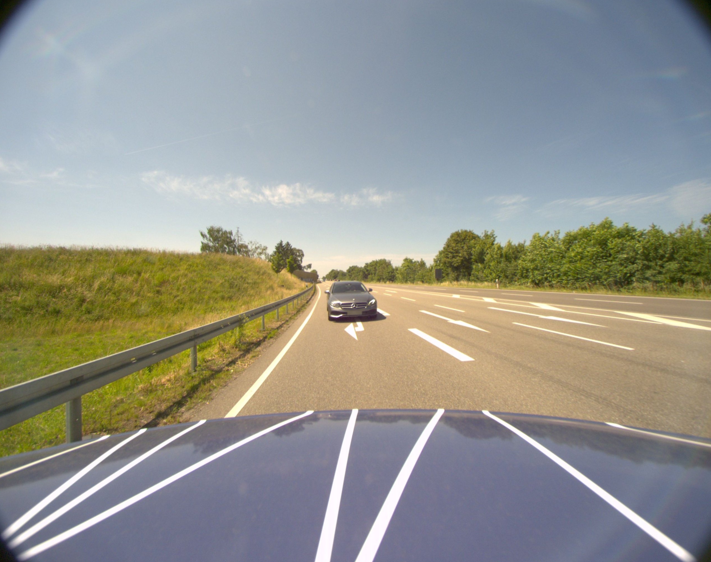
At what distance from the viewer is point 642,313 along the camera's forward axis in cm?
972

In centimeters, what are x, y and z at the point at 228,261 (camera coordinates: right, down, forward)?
(-1719, -264, 3435)

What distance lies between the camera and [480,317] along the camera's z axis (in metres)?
10.2

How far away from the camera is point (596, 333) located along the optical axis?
689 centimetres

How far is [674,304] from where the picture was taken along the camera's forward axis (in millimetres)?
11851

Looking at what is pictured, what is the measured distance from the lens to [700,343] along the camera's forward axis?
572 cm

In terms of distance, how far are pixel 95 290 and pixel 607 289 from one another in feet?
134

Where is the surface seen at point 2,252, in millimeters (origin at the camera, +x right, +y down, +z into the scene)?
(-29884, -2350, 21509)

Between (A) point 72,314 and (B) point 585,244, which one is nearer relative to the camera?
(A) point 72,314

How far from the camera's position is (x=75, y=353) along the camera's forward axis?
12855mm

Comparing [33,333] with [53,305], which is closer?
[33,333]

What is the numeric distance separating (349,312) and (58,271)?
27744 millimetres

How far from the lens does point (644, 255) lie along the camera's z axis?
17649 millimetres

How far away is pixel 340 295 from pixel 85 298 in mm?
22307

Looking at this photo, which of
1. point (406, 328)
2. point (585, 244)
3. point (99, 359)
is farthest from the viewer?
point (585, 244)

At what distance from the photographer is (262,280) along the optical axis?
36.9 meters

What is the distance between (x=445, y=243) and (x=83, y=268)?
4498 cm

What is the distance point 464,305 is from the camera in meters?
14.2

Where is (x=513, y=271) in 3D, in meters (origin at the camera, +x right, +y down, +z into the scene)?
(18.14, -1.09, 29.11)

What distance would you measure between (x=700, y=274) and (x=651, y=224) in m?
4.94

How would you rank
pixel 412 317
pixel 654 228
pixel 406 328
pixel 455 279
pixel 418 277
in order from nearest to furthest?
pixel 406 328
pixel 412 317
pixel 654 228
pixel 455 279
pixel 418 277

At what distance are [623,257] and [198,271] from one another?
1524 inches

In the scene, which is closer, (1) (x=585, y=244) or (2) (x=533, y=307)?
(2) (x=533, y=307)
